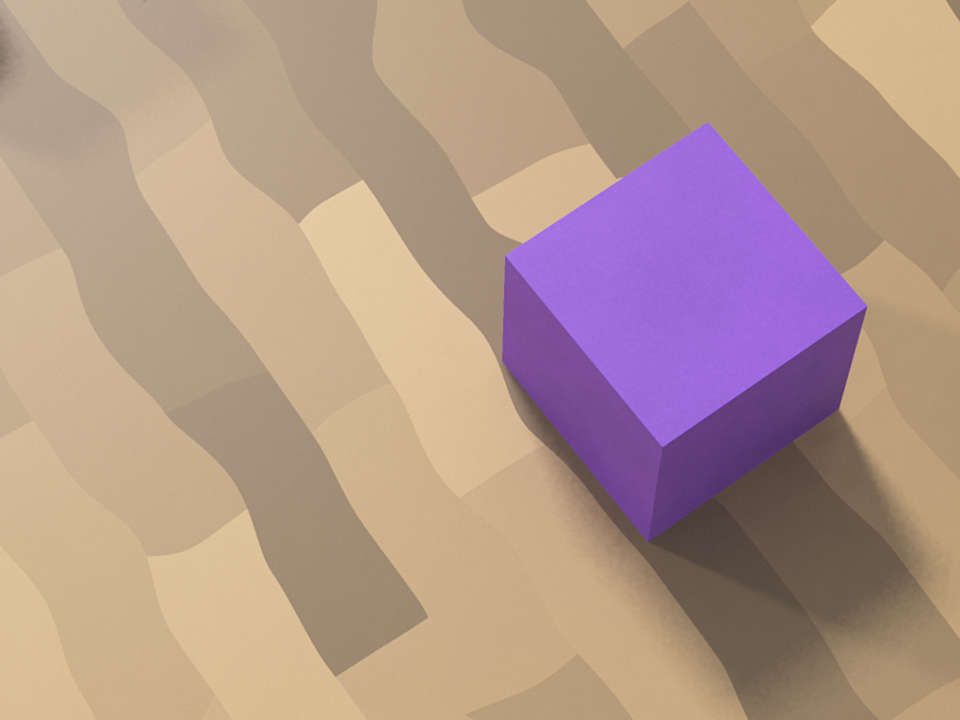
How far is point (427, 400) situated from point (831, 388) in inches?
3.16

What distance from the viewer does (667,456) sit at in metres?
0.58

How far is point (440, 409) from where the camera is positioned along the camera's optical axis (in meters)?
0.62

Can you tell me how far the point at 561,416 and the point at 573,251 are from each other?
4.3 cm

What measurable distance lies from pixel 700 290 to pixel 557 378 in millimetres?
37

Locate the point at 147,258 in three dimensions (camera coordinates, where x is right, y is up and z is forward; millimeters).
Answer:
(-68, 21, 638)

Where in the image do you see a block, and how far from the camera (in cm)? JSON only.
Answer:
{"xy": [678, 329], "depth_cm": 58.0}

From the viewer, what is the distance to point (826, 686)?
60.2cm

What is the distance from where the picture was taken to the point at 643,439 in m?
0.58

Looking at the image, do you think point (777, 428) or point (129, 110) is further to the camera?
point (129, 110)

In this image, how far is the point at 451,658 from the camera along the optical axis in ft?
1.98

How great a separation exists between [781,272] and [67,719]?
16.0 centimetres

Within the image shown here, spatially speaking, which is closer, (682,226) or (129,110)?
(682,226)

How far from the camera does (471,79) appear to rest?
0.66 m

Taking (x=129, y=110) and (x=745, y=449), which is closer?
(x=745, y=449)

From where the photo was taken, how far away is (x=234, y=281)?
2.088 feet

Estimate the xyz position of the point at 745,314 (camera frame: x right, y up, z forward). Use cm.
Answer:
(4.9, 0.8, 58.1)

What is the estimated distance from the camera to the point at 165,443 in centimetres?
62.2
